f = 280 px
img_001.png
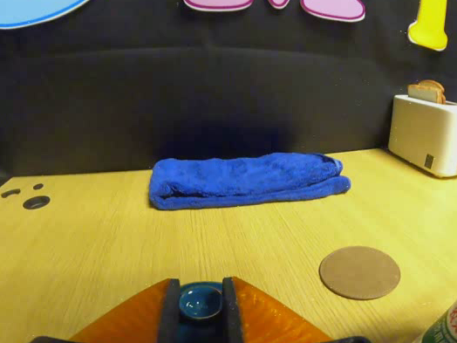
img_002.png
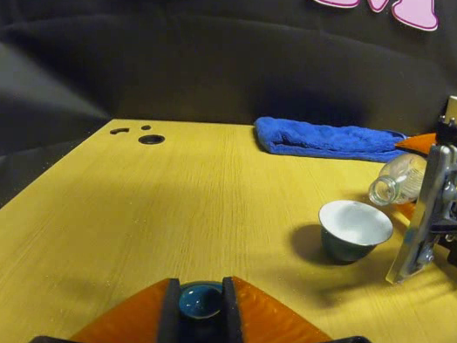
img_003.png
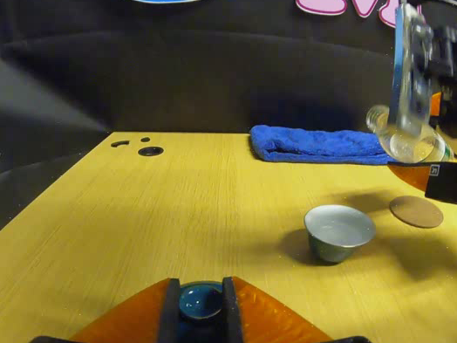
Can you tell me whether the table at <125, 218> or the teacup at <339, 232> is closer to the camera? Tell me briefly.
the teacup
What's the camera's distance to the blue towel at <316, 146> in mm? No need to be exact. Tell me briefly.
616 mm or so.
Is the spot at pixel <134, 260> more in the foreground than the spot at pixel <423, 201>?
Yes
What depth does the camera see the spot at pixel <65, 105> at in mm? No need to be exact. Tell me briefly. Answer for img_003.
618 mm from the camera.
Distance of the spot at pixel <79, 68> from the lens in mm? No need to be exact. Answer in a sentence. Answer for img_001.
I'd estimate 406 mm.
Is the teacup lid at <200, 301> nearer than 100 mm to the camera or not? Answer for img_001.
No
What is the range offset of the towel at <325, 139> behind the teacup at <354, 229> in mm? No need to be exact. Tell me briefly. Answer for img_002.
315 mm behind.
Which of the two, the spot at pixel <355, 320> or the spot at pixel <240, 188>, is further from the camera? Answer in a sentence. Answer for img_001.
The spot at pixel <240, 188> is deeper.
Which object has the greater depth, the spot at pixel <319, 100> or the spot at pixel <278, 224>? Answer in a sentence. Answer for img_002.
The spot at pixel <319, 100> is deeper.
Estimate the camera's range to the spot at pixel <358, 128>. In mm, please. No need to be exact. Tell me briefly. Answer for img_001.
611 mm.
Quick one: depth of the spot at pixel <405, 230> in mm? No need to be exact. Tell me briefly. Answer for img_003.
Around 338 mm.
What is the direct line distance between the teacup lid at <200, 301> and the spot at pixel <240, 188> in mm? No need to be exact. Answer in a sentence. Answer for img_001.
They're about 356 mm apart.
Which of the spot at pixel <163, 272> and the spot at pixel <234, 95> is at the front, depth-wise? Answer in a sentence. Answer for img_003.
I'd say the spot at pixel <163, 272>.
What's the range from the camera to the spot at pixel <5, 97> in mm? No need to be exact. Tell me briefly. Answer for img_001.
Depth: 394 mm.
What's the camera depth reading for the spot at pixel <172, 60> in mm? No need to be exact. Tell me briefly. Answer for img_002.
Somewhere near 563 mm.
